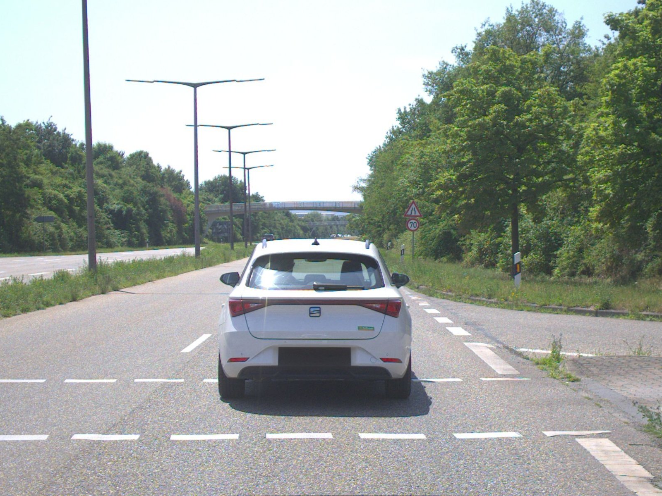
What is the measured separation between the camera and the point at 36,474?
29.2ft

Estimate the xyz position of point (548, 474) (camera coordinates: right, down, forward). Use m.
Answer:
(1.38, 1.43, 8.99)

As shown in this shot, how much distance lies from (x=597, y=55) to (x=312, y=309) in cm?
6617

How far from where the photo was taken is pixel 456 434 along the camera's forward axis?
10.7 meters

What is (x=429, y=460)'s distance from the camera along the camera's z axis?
9.40m

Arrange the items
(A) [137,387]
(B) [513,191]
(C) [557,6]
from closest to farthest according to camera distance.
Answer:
1. (A) [137,387]
2. (B) [513,191]
3. (C) [557,6]

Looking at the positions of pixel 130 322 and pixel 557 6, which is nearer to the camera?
pixel 130 322

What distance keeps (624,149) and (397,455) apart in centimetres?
2620

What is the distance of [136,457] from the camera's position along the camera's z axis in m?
9.46

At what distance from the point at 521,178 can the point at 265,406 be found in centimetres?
3124

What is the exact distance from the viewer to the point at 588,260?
45.4 meters

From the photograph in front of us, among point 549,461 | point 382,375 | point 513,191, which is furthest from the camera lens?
point 513,191

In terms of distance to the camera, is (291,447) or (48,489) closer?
(48,489)

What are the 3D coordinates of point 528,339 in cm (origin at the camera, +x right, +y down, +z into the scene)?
(273, 126, 1964)

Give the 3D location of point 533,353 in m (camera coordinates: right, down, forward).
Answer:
(2.50, 1.29, 17.48)

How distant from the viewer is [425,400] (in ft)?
42.0

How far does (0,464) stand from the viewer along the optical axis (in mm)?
9192

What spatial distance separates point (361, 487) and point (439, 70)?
234ft

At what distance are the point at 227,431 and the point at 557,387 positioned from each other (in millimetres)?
4259

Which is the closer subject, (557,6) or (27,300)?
(27,300)

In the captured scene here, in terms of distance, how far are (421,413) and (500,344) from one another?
7150 mm

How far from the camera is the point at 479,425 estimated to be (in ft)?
36.5

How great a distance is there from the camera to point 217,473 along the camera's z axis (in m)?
8.87
